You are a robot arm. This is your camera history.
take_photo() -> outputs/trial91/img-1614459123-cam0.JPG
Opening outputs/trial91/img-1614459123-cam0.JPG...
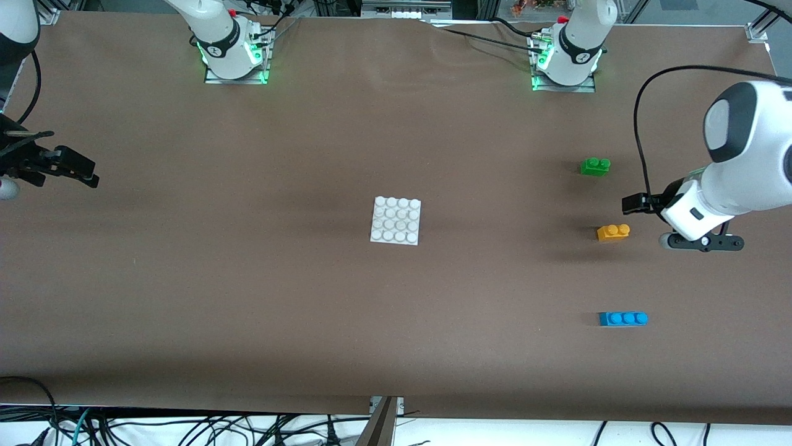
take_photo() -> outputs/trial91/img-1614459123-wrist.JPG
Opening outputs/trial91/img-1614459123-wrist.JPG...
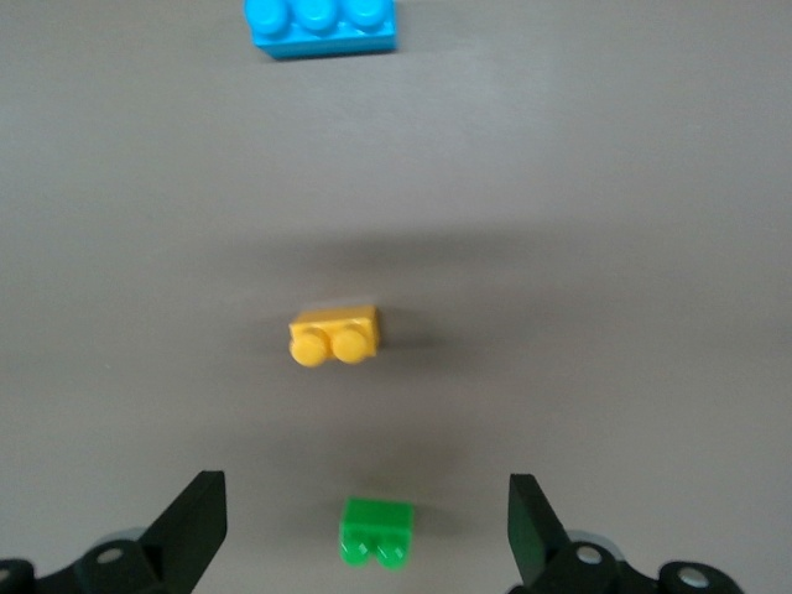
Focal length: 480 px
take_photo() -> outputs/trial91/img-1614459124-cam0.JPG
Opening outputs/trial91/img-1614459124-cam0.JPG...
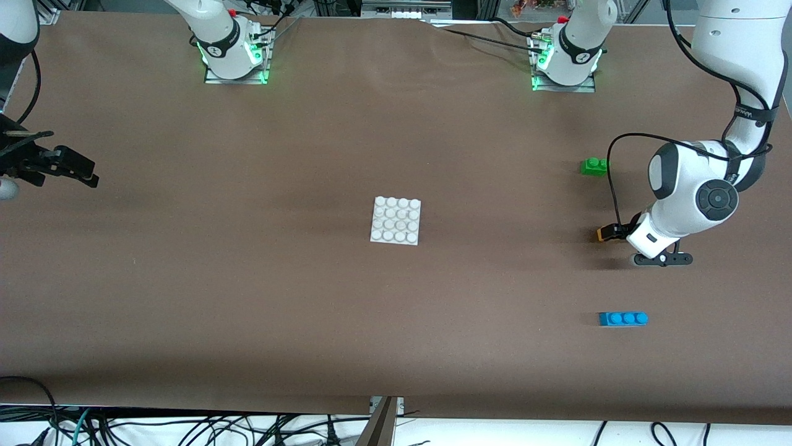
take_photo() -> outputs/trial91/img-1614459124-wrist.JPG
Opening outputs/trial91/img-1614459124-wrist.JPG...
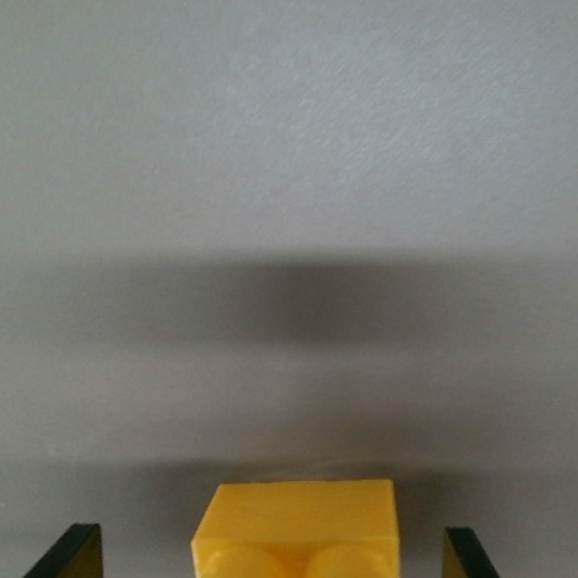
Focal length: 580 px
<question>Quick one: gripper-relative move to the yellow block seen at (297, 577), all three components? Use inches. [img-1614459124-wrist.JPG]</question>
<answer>0.2 inches to the right; 0.6 inches down; 0.2 inches forward</answer>
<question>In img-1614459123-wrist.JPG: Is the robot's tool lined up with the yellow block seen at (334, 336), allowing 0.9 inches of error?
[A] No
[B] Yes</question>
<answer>[A]</answer>
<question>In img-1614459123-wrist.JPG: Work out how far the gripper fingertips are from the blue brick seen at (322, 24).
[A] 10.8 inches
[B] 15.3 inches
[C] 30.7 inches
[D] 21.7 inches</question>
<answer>[A]</answer>
